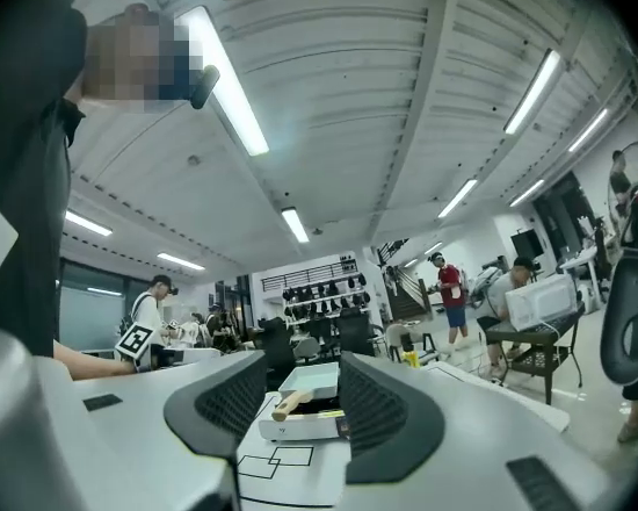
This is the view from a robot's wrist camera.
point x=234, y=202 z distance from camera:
2371 millimeters
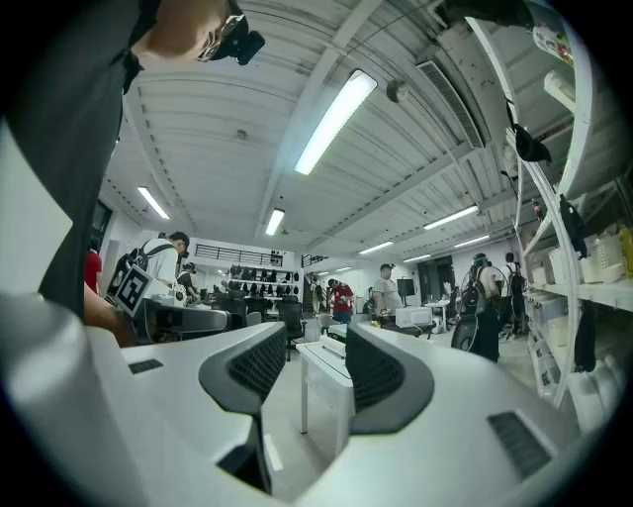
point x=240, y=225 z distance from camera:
3663 millimeters
